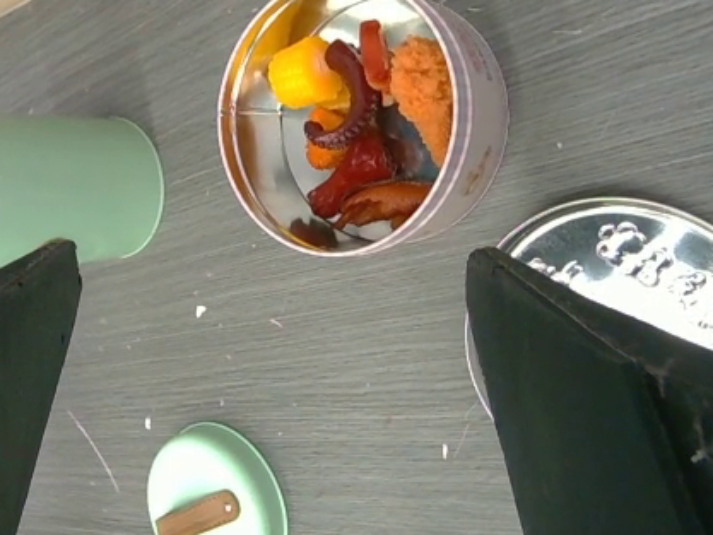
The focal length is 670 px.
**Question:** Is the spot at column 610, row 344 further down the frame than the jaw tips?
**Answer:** yes

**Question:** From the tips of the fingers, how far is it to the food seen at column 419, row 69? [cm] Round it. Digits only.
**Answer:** 19

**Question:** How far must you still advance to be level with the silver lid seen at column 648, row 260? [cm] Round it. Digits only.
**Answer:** 8

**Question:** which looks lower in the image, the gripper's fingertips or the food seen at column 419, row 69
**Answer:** the gripper's fingertips

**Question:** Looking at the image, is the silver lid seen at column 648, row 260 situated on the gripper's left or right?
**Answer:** right

